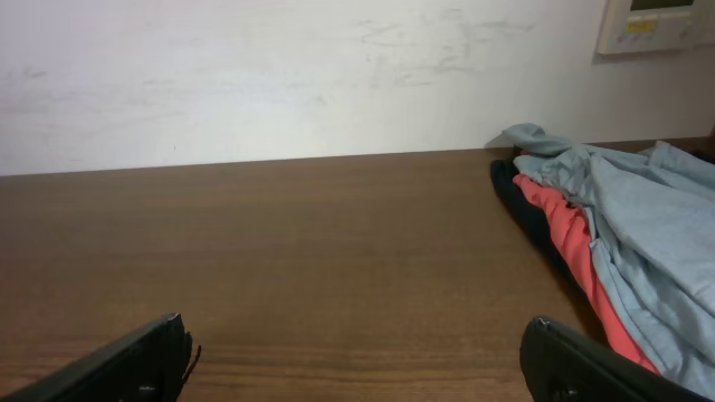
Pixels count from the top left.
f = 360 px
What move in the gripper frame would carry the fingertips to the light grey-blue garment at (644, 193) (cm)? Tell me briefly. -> Move 28 cm right, 7 cm down and 25 cm forward.
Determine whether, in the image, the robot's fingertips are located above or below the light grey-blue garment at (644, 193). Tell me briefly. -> In the image, the robot's fingertips are below the light grey-blue garment at (644, 193).
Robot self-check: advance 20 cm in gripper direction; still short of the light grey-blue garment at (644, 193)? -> Yes.
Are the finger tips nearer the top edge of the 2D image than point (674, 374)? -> Yes.
